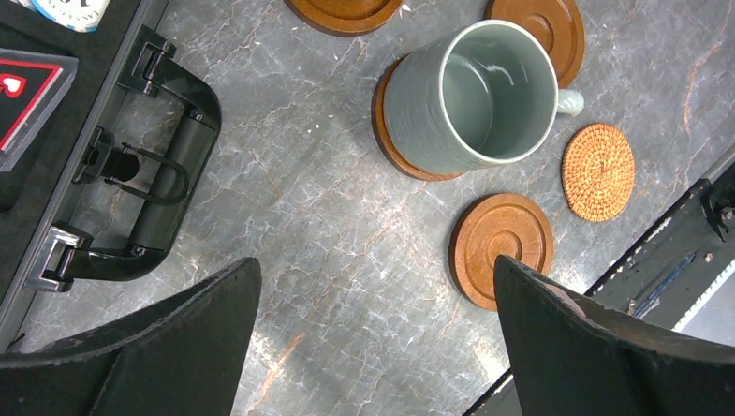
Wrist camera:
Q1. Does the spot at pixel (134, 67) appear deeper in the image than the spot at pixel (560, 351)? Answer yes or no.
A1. Yes

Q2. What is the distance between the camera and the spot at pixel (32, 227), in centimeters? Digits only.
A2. 21.7

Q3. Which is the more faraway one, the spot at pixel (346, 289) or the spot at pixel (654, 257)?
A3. spot at pixel (654, 257)

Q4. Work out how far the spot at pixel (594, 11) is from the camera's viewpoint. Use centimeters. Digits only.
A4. 39.8

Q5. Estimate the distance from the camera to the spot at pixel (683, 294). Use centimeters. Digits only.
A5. 46.1

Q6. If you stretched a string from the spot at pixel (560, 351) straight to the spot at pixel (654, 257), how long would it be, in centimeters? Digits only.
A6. 45.2

